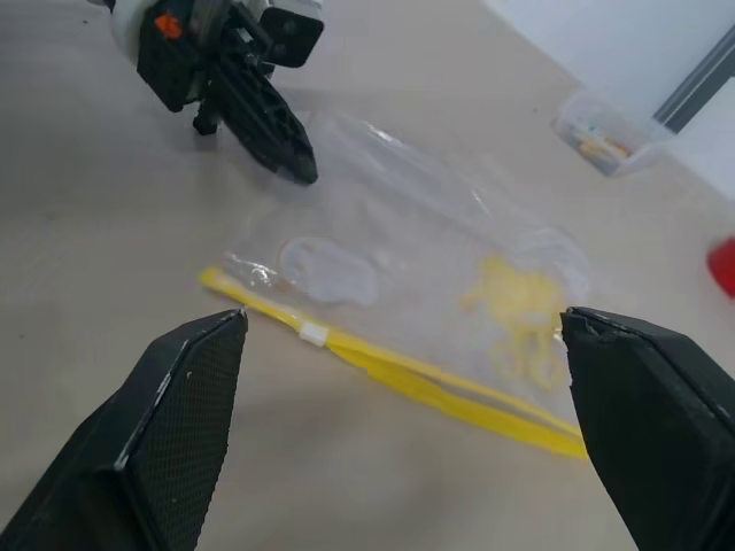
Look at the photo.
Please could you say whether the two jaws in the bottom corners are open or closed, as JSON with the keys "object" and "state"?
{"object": "gripper jaws", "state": "open"}
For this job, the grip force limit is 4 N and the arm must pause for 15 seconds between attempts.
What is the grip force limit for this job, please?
4 N
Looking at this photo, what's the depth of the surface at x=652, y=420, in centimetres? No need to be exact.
7
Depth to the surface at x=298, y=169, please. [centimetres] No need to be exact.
26
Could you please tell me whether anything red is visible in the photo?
Yes, at the right edge.
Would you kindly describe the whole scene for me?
A clear plastic bag with a yellow seal strip and a yellow printed design lies flat on a pale surface. Two dark gripper jaws reach in from the bottom corners, and another dark robotic gripper is at the upper left. A small see-through container with something inside sits towards the upper right.
